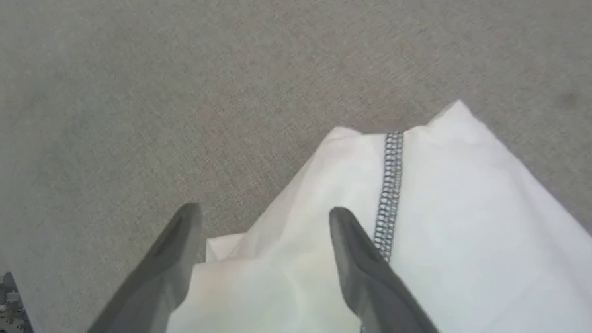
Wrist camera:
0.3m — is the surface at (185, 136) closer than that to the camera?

yes

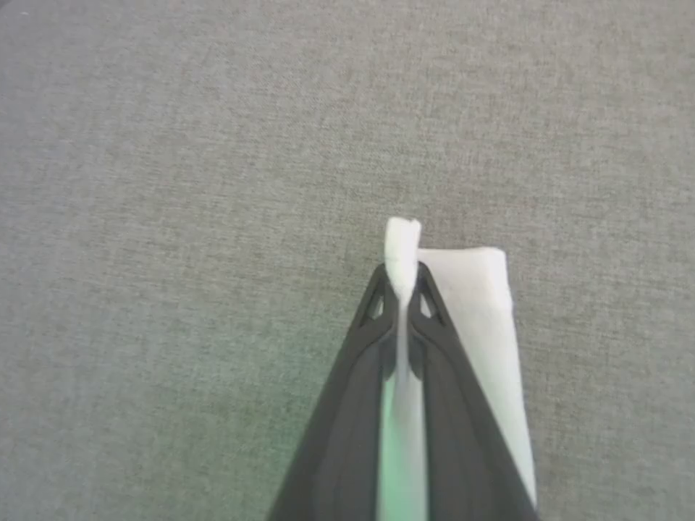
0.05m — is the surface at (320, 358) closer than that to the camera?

no

